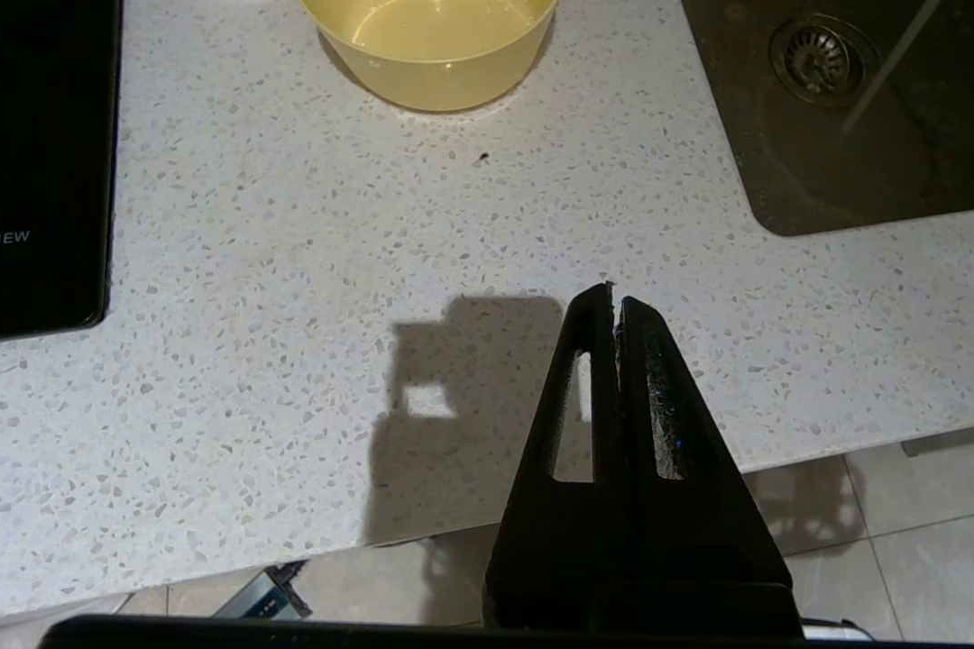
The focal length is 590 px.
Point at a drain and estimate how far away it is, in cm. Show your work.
Position in the image: (822, 52)
Endpoints: (774, 34), (863, 82)
Size in pixels = sqrt((863 - 774)**2 + (82 - 34)**2) = 101 px
Actual size ~ 5.4 cm
Distance from the camera = focal length * actual size / size in pixels = 590 * 5.4 / 101 = 31.5 cm
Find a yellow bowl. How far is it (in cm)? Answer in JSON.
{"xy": [445, 66], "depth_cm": 25.2}
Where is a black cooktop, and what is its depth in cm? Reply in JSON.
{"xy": [48, 75], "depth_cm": 28.0}
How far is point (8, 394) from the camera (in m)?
0.237
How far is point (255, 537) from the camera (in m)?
0.225
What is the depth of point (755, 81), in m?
0.305
